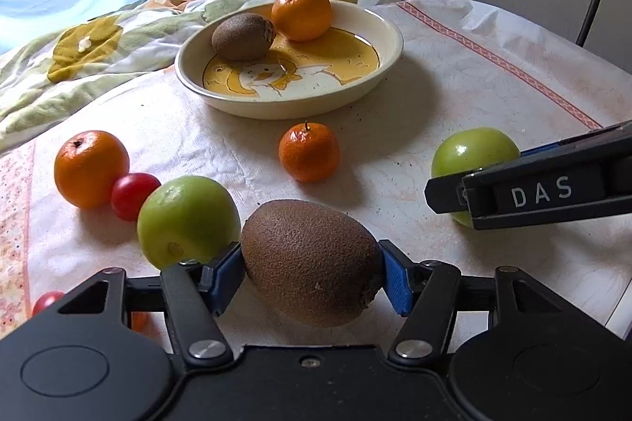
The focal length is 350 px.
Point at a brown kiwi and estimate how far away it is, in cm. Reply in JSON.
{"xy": [315, 264], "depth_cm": 11.8}
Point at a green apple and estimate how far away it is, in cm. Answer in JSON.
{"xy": [479, 147], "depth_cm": 16.2}
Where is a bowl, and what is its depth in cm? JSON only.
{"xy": [307, 98], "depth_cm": 21.8}
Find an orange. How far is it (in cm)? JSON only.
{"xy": [90, 160], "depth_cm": 19.1}
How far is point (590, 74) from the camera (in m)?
0.233
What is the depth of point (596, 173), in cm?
6.7
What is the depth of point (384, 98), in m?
0.270
